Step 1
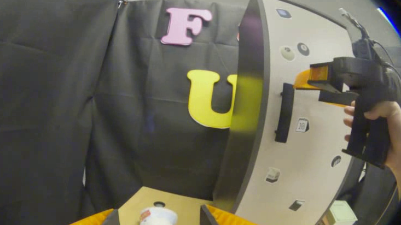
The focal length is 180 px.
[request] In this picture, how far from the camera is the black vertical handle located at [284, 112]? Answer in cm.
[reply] About 41.2 centimeters.
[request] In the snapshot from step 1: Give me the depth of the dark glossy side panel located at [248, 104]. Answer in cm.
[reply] About 54.0 centimeters.
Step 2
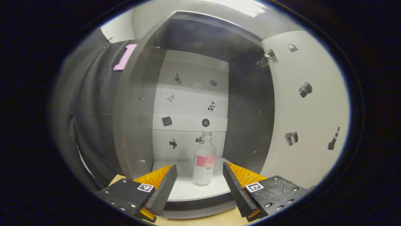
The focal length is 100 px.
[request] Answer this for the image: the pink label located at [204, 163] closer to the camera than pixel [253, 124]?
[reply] Yes.
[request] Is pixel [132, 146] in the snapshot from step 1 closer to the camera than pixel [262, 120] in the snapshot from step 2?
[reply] No.
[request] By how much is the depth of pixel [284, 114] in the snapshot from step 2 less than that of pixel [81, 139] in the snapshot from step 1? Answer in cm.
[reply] 67.6 centimeters.
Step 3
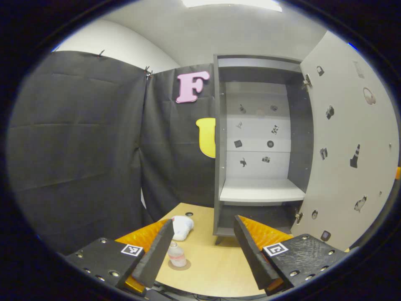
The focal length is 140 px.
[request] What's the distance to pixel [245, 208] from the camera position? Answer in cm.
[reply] About 68.8 centimeters.
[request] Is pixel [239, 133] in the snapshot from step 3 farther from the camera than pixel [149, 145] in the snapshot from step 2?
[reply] Yes.
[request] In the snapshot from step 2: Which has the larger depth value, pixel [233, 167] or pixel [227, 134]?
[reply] Pixel [227, 134].
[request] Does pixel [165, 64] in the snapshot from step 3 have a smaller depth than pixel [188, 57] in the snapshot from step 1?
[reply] No.
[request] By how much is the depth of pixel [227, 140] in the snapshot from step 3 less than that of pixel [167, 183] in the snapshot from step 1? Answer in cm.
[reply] 28.5 centimeters.
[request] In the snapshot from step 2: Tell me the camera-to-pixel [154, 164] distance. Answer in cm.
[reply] About 36.1 centimeters.
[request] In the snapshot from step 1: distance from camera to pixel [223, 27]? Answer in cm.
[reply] About 105.9 centimeters.
